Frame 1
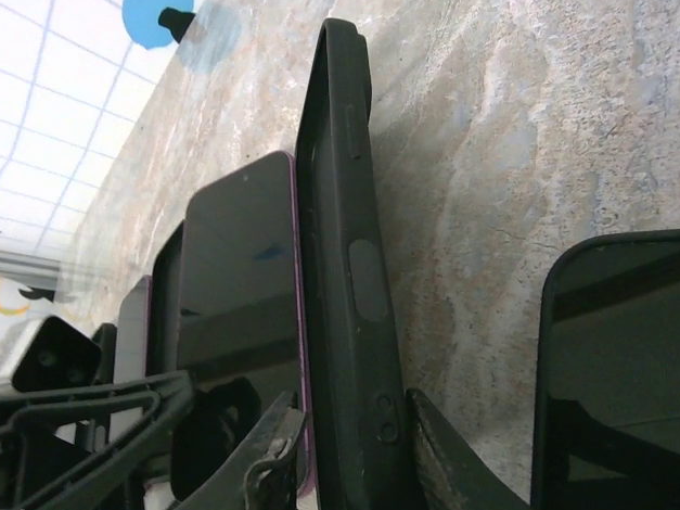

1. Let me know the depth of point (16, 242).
71.7 centimeters
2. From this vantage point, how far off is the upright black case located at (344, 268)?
8.8 centimeters
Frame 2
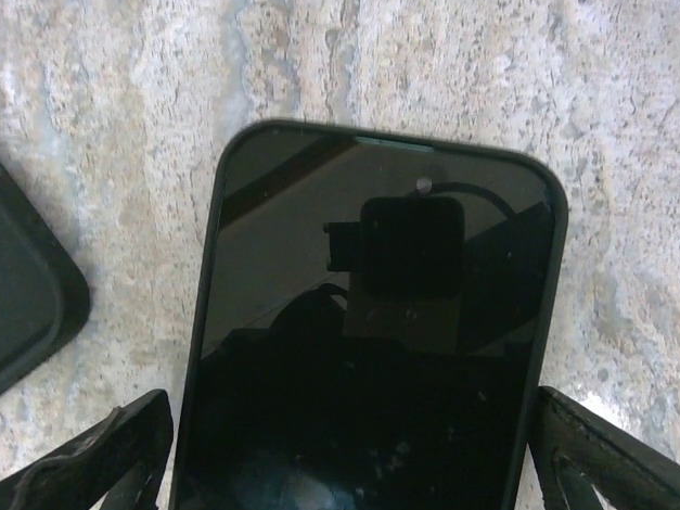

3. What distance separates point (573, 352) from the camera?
9.5 centimeters
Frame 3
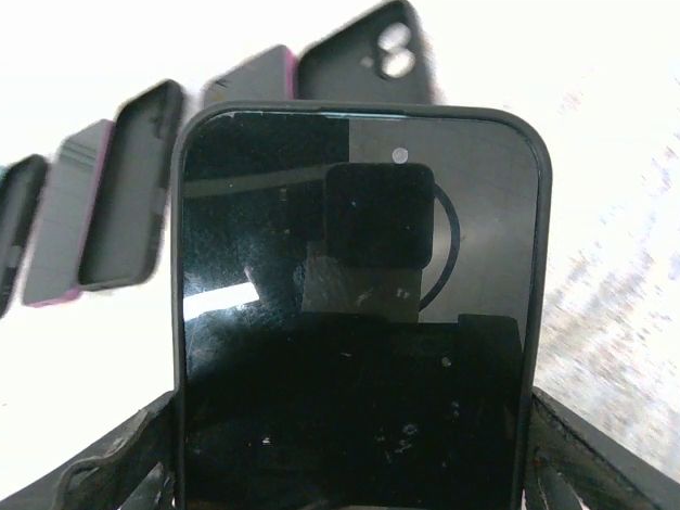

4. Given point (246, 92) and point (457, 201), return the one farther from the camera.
point (246, 92)
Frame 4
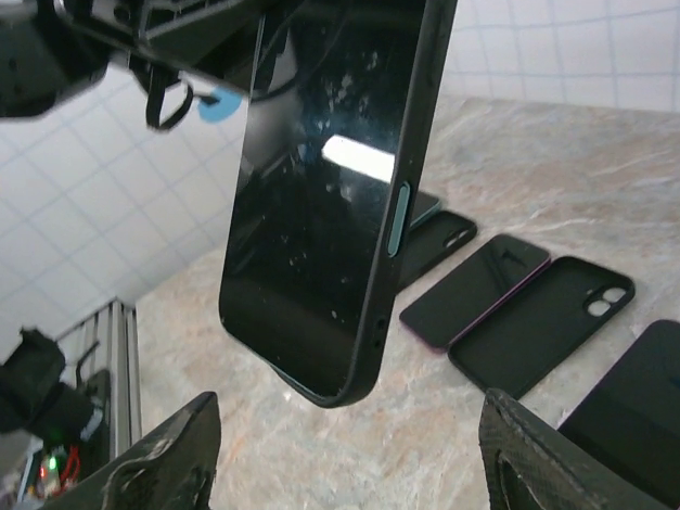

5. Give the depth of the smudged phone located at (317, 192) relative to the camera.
11.9 centimeters
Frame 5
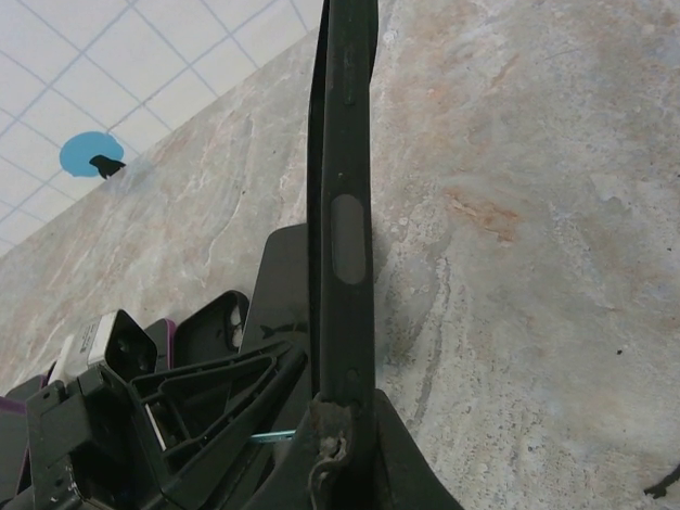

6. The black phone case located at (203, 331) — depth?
31.5 centimeters
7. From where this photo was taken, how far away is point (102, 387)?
17.0 centimeters
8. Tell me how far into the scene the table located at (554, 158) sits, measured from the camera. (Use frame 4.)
51.9 centimeters
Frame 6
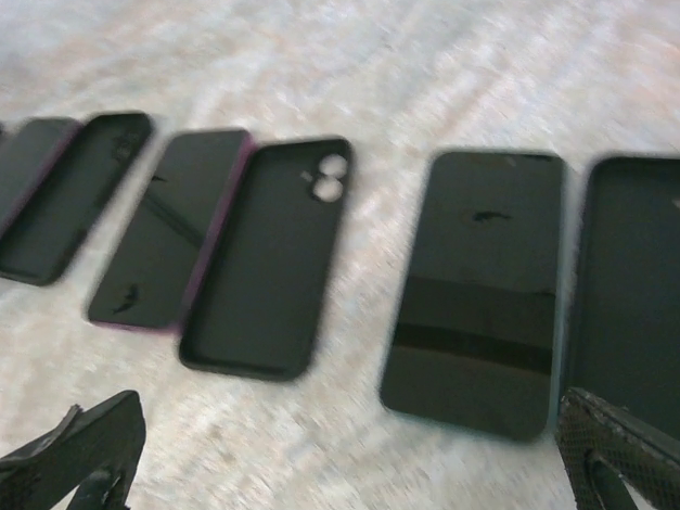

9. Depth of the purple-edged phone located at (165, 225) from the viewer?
26.6 centimeters
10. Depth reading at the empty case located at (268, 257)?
24.0 centimeters
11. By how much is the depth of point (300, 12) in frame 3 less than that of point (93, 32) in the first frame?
16.1 centimeters
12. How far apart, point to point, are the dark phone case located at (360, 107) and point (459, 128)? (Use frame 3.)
2.0 centimeters
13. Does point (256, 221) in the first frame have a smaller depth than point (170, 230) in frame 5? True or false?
true
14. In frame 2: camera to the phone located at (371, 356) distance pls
9.5 centimeters
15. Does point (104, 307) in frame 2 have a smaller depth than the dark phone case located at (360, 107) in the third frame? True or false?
false
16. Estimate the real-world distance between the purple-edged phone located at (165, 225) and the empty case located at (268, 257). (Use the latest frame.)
7.6 centimeters
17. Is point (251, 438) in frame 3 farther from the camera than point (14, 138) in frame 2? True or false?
false
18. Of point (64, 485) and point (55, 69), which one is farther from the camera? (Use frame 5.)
point (55, 69)
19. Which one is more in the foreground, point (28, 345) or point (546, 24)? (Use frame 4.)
point (28, 345)
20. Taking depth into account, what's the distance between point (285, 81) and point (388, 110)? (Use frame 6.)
9.3 centimeters
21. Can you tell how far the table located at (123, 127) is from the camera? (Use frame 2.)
10.6 centimeters
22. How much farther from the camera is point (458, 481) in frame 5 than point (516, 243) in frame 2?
9.6 centimeters
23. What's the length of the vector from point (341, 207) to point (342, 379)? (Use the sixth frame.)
9.8 centimeters
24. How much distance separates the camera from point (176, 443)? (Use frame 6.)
20.1 centimeters
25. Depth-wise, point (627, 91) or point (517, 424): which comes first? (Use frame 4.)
point (517, 424)
